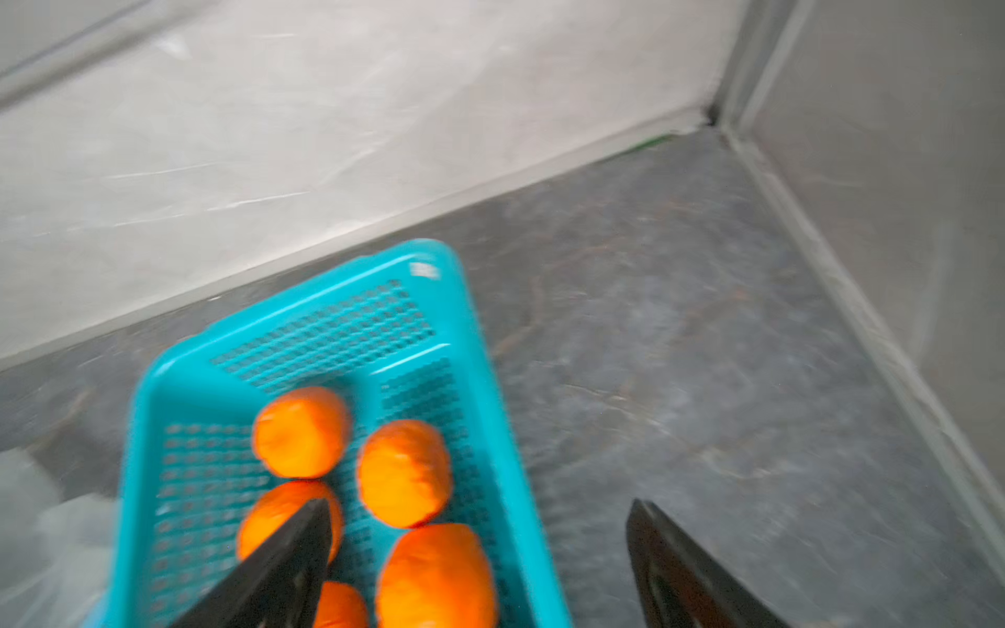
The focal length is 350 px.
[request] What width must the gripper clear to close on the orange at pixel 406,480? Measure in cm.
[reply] That'd be about 6.3 cm.
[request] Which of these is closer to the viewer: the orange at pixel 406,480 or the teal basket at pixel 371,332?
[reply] The orange is in front.
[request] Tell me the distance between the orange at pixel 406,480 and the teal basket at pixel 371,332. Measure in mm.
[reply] It's about 116 mm.
